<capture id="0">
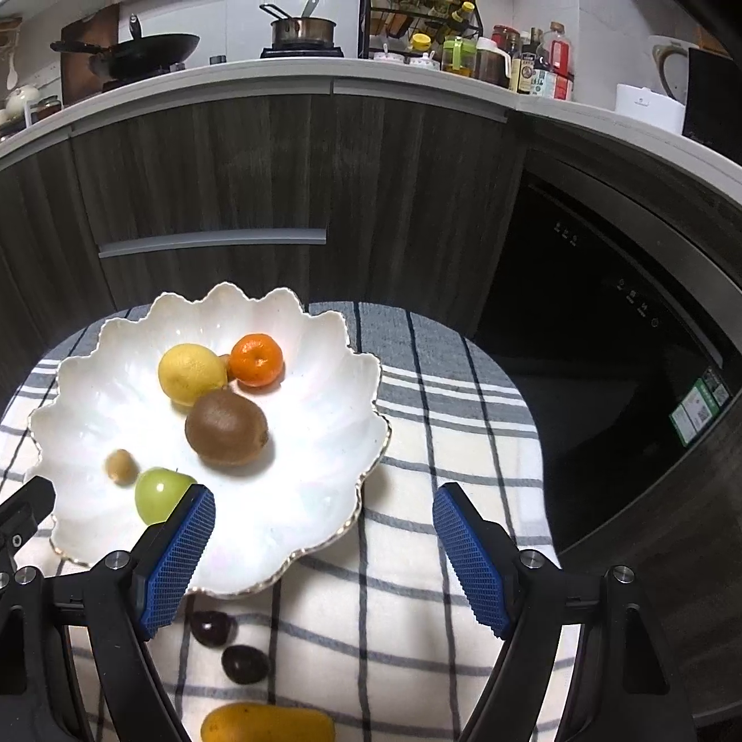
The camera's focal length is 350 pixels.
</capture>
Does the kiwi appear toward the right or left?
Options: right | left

left

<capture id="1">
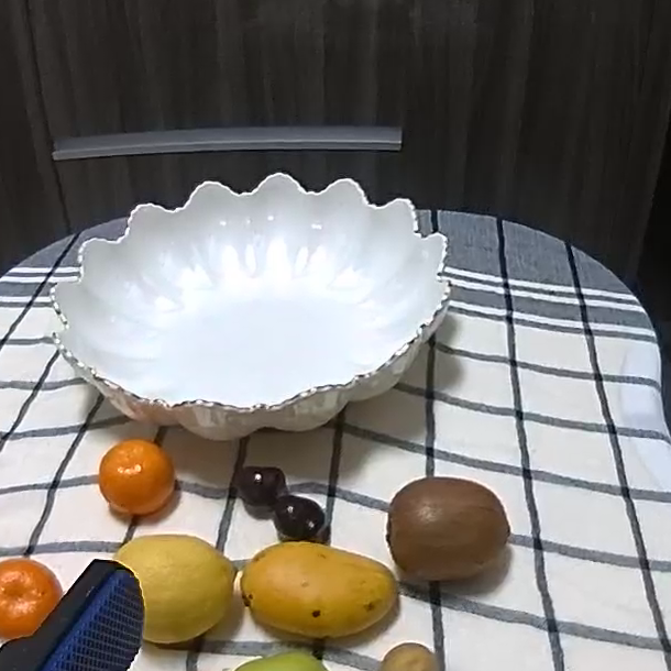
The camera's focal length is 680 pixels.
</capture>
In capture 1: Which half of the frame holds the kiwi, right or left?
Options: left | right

right

